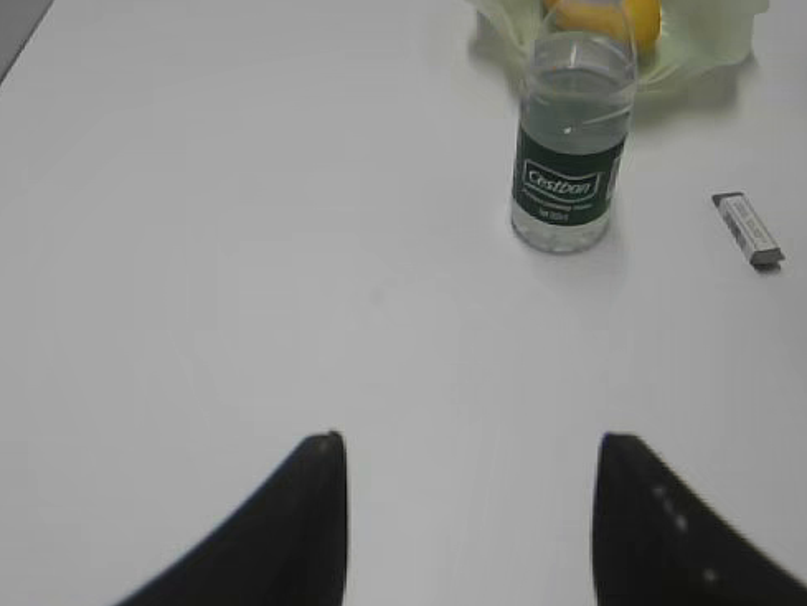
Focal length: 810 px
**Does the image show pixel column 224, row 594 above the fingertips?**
No

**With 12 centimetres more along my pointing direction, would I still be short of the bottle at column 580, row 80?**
Yes

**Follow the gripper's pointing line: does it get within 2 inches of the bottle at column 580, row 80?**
No

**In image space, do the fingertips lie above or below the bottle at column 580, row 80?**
Below

